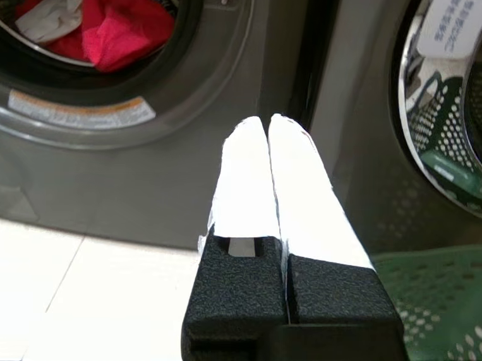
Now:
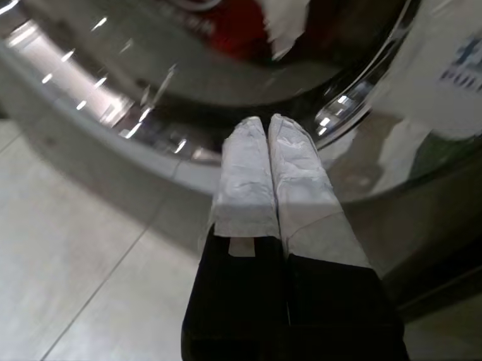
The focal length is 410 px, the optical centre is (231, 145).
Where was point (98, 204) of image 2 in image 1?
[37, 232]
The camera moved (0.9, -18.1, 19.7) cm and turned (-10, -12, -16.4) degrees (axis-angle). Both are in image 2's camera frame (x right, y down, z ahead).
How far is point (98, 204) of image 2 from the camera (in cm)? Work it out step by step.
Match in image 1: (37, 232)
Lens distortion: small
Without the rotation = (37, 232) rotated by (10, 12, 16.4) degrees = (129, 115)
Parallax in y = 115 - 204 = -89 px
Pixels from centre = 115 - 145 = -30 px
Depth = (focal length * move down - pixels from centre * move ahead) / parallax = (410 * (-18.1) - (-30) * 19.7) / (-89) = (-7421 - (-591)) / (-89) = -6830 / (-89) = 76.7 cm
